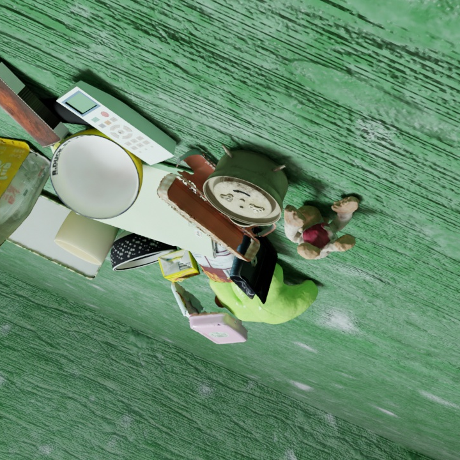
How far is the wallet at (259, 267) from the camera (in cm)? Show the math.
Endpoints: (264, 236), (247, 296)
True span ≈ 9.3 cm
Span in pixels = √((264 − 247)² + (296 − 236)²) = 62 px
Focal length ≈ 590 px
Distance = focal length × true span ÷ span in pixels = 590 × 9.3 ÷ 62 = 88.5 cm
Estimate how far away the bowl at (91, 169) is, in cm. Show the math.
Endpoints: (50, 174), (142, 174)
True span ≈ 12.0 cm
Span in pixels = 142 − 50 = 92 px
Distance = focal length × true span ÷ span in pixels = 590 × 12.0 ÷ 92 = 77.0 cm
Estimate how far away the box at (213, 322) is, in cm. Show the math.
Endpoints: (172, 292), (247, 336)
True span ≈ 16.9 cm
Span in pixels = √((247 − 172)² + (336 − 292)²) = 87 px
Distance = focal length × true span ÷ span in pixels = 590 × 16.9 ÷ 87 = 114.6 cm
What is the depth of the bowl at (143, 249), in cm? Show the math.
Endpoints: (110, 261), (177, 247)
True span ≈ 12.2 cm
Span in pixels = √((177 − 110)² + (261 − 247)²) = 68 px
Distance = focal length × true span ÷ span in pixels = 590 × 12.2 ÷ 68 = 105.9 cm
